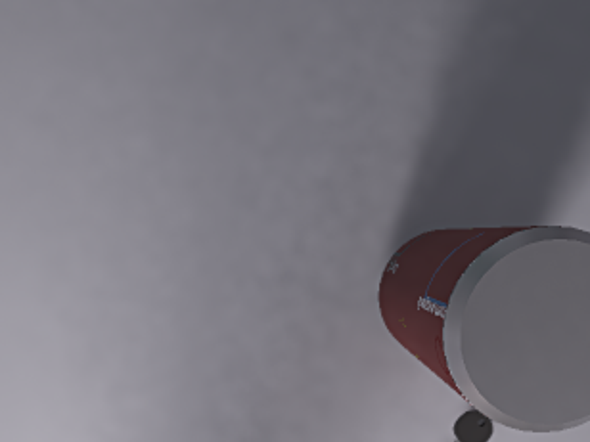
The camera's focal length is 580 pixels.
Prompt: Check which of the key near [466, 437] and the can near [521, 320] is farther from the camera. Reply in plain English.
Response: I'd go with the key.

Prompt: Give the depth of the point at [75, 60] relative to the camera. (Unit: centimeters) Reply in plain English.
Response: The point at [75, 60] sits about 29.7 cm away.

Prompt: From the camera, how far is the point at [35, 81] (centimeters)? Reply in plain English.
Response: 29.6 cm, roughly.

